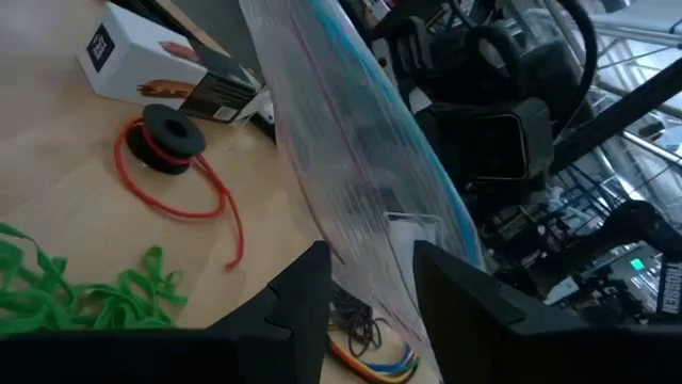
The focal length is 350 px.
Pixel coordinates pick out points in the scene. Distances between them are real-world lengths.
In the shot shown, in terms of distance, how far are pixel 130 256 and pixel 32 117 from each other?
0.460ft

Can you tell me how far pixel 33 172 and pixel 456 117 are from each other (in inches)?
12.03

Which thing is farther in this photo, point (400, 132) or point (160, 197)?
point (160, 197)

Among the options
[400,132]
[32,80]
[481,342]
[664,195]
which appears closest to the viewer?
[481,342]

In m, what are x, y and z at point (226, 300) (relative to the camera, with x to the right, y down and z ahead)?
(-0.104, 0.093, 0.305)

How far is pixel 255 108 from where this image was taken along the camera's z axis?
0.51m

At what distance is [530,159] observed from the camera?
212 millimetres

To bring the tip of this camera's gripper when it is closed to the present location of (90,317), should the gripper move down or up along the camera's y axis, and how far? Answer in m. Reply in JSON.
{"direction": "down", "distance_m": 0.057}

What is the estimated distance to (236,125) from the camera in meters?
0.52

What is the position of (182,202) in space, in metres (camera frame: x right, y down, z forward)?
(-0.159, 0.007, 0.341)

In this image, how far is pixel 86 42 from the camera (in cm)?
34.6

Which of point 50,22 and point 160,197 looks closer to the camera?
point 160,197

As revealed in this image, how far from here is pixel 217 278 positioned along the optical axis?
0.31m

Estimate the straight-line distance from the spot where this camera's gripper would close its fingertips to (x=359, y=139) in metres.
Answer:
0.04

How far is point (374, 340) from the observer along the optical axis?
1.432 ft

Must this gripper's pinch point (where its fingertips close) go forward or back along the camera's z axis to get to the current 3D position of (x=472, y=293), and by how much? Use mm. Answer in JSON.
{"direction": "back", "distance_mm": 39}

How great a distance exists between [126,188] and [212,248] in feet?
0.30

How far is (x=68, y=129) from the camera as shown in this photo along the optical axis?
0.29m

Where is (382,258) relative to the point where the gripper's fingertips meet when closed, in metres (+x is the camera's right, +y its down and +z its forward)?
(0.005, 0.005, 0.022)

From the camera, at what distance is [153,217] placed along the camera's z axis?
0.997ft

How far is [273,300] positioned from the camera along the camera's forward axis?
0.07 m

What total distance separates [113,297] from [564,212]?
481.9 cm

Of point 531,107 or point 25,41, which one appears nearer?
point 531,107

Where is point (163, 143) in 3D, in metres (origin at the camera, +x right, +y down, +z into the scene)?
(-0.171, -0.049, 0.326)

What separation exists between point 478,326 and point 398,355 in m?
0.43

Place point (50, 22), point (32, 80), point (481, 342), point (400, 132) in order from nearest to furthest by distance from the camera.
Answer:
point (481, 342)
point (400, 132)
point (32, 80)
point (50, 22)

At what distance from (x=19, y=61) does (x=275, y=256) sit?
0.29 metres
